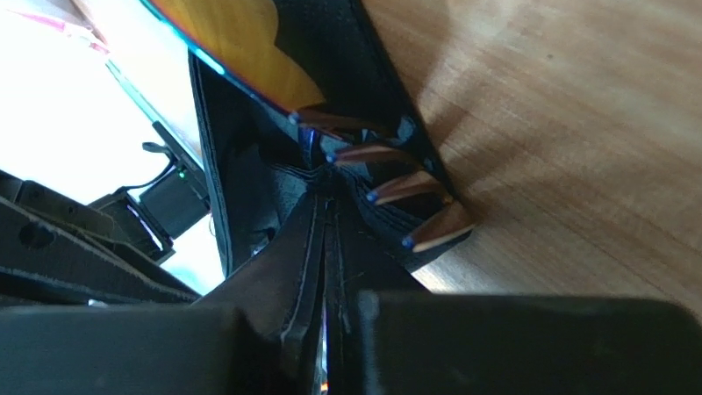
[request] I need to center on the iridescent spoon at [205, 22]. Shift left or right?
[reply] Horizontally, the iridescent spoon at [205, 22] is offset from the gripper to the left.
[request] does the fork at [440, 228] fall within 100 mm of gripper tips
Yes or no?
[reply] Yes.
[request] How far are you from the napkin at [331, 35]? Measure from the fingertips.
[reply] From the fingertips, the distance to the napkin at [331, 35] comes to 0.071 m.
